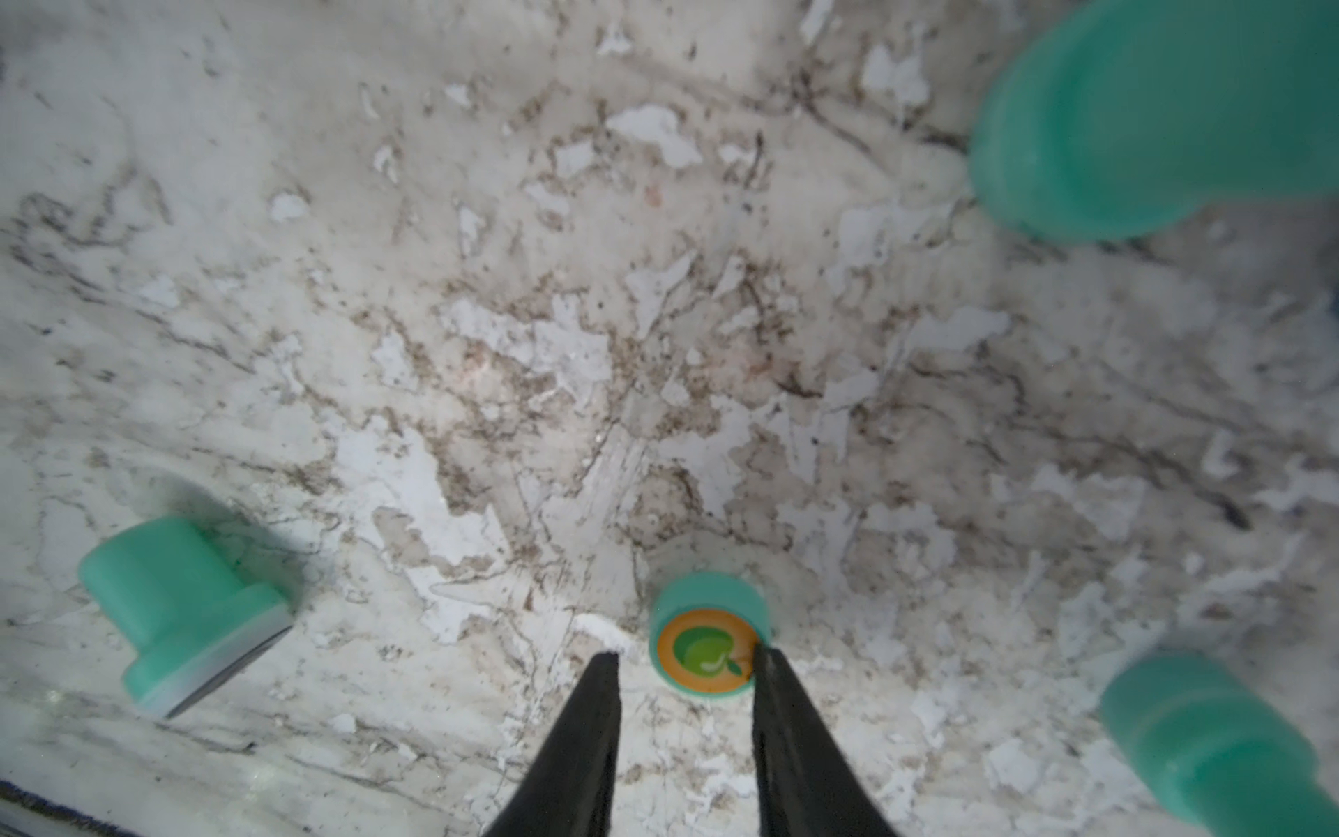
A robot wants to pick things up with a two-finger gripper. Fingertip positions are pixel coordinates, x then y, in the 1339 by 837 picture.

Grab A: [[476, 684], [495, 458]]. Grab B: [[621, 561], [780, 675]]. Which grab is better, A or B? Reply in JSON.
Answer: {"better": "B", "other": "misses"}

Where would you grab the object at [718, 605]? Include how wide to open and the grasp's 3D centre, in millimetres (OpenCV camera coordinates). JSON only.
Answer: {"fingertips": [[669, 719], [742, 499]], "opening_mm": 60, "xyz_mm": [6, 42, 102]}

